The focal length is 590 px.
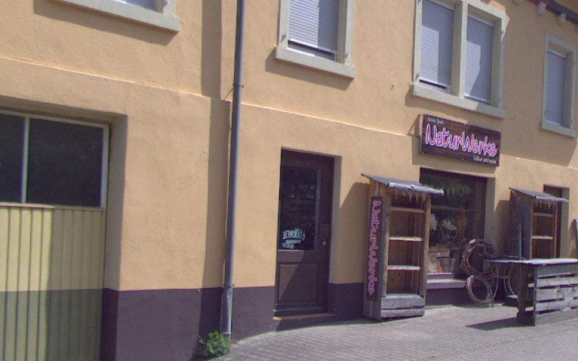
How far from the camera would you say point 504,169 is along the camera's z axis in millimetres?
10084

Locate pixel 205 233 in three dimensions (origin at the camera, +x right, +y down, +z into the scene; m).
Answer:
(-0.94, 0.59, 6.90)

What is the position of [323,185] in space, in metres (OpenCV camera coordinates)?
(0.48, 0.07, 8.06)

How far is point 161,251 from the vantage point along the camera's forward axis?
6620 mm

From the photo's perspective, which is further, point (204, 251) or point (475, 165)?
point (475, 165)

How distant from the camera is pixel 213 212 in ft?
22.9

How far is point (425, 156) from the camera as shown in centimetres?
896

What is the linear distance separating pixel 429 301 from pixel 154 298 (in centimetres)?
439

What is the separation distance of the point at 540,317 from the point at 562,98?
5659mm

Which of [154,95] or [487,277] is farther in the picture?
[487,277]

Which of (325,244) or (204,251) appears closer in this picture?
(204,251)

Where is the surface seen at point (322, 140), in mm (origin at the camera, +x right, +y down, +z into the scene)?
(454, -506, 7862)

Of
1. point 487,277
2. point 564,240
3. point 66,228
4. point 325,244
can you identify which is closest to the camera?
point 66,228

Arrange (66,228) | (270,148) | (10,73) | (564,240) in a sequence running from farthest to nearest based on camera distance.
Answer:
(564,240) > (270,148) > (66,228) > (10,73)

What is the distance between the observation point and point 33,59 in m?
6.03

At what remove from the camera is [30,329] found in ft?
20.0

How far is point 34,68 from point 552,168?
9.01m

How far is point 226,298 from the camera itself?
6890 mm

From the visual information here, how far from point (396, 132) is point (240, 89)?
271 cm

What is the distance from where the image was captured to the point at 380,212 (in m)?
8.01

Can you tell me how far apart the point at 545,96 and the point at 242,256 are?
705 centimetres

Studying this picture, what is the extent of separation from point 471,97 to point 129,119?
235 inches

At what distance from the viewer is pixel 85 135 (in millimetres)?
6468
